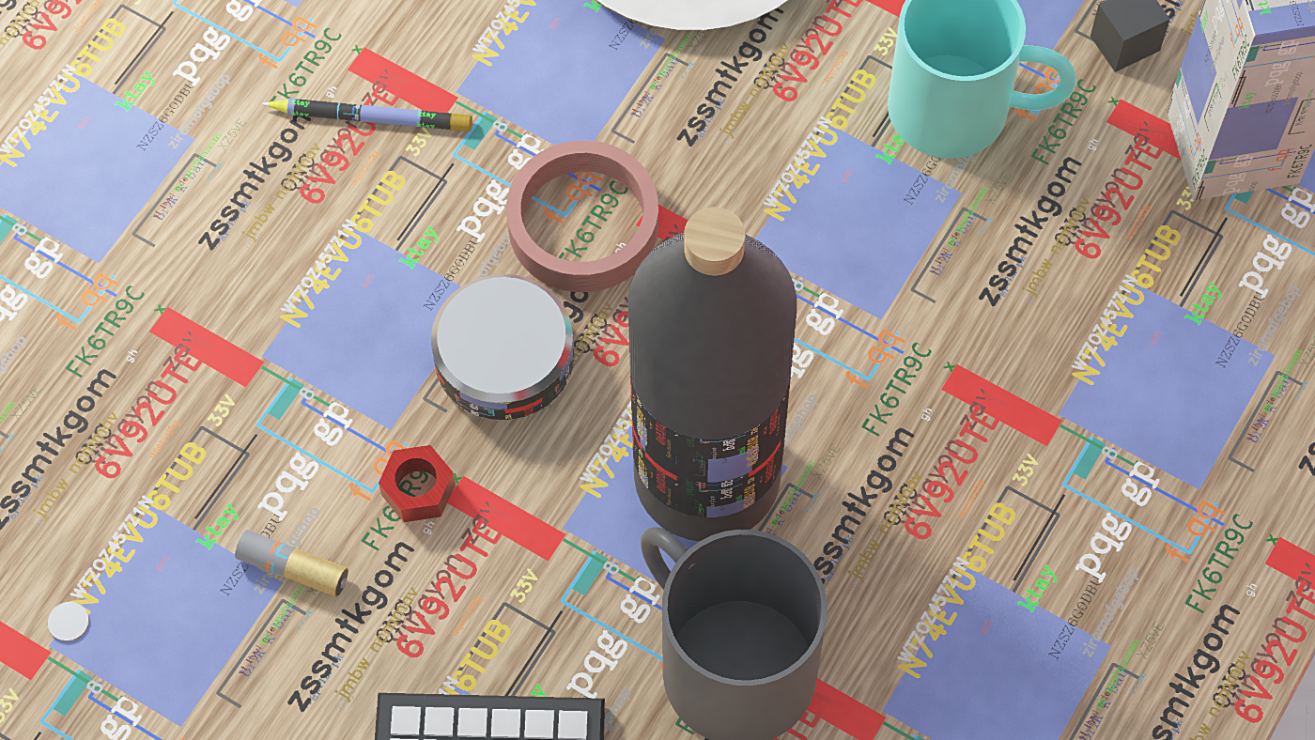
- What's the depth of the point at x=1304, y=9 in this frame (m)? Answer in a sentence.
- The range from the camera to the point at x=1304, y=9 is 1.51 m.
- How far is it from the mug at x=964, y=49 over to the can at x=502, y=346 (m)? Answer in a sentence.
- Measured in 3D, the distance from the mug at x=964, y=49 to the can at x=502, y=346 is 0.36 m.
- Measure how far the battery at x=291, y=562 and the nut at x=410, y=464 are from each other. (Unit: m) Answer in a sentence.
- distance from the battery at x=291, y=562 to the nut at x=410, y=464 is roughly 0.09 m
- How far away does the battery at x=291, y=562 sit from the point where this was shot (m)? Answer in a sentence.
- The range from the camera to the battery at x=291, y=562 is 1.57 m.
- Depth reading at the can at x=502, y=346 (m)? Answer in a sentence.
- The camera is separated from the can at x=502, y=346 by 1.61 m.
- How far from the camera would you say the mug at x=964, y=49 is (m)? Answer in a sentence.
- In camera coordinates, the mug at x=964, y=49 has a depth of 1.71 m.
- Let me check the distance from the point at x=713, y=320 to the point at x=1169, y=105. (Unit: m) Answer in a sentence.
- The distance of the point at x=713, y=320 from the point at x=1169, y=105 is about 0.48 m.
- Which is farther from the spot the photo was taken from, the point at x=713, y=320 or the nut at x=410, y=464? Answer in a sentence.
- Of the point at x=713, y=320 and the nut at x=410, y=464, the one with the larger depth is the nut at x=410, y=464.
